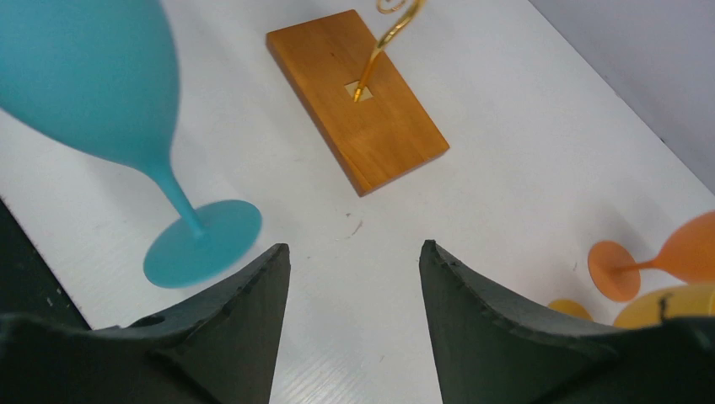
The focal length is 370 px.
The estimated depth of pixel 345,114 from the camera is 0.39m.
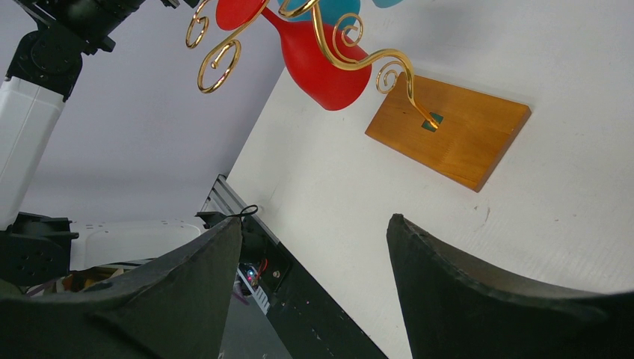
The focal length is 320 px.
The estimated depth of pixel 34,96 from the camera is 0.37m.
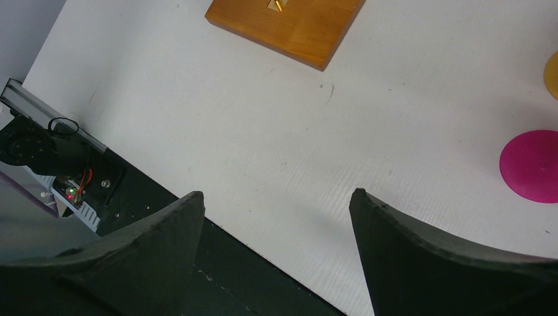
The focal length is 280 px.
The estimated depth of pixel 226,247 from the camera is 0.38m.
